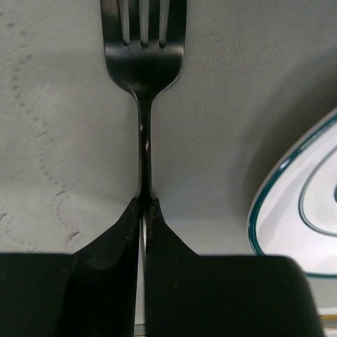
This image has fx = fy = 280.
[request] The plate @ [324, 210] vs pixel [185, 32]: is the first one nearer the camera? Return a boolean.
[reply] false
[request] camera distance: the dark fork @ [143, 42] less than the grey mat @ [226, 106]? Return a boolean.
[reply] true
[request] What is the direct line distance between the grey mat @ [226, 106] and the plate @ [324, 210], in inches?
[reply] around 3.8in
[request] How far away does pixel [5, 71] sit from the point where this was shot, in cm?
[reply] around 8.8cm
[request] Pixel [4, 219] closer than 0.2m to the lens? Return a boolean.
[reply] true
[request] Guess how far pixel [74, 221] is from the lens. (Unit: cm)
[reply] around 15.0cm
